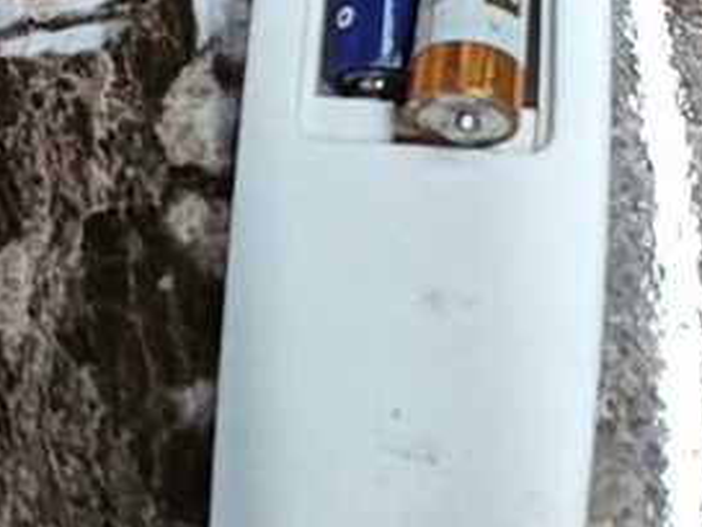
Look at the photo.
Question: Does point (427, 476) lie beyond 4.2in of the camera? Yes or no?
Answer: No

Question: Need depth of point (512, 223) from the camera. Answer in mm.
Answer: 79mm

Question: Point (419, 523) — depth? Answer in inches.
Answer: 3.0in

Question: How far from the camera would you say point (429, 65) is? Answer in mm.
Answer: 77mm

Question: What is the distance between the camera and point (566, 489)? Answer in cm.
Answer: 7.6cm

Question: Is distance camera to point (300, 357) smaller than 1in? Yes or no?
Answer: No

